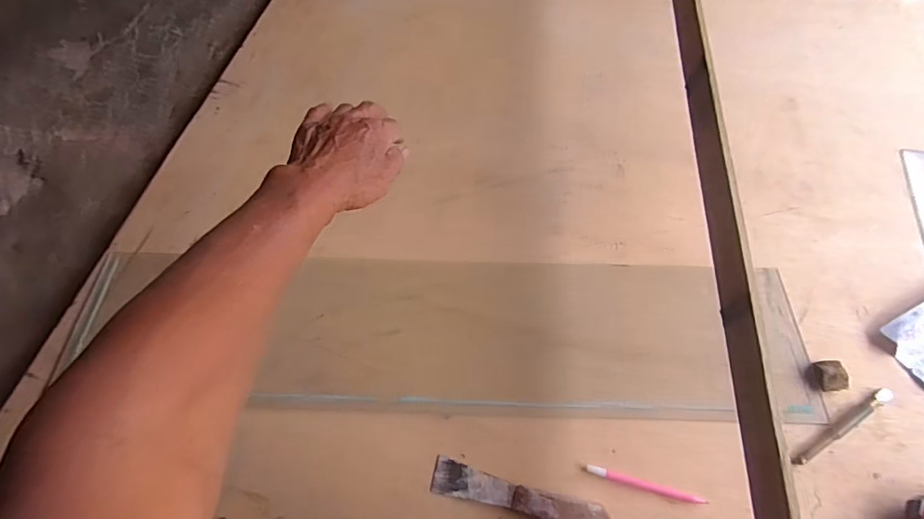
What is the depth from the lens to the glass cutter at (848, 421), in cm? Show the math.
Edges: (792, 463), (890, 389)
Actual span across the line of sight ≈ 14.8 cm
Span in the image = √((890 - 792)² + (463 - 389)²) = 123 px
Focal length ≈ 470 px
Distance from the camera = focal length · actual span / span in the image = 470 · 14.8 / 123 = 56.6 cm
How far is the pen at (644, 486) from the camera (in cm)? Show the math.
Edges: (582, 466), (707, 503)
Actual span across the line of sight ≈ 15.1 cm
Span in the image = √((707 - 582)² + (503 - 466)²) = 130 px
Distance from the camera = focal length · actual span / span in the image = 470 · 15.1 / 130 = 54.6 cm
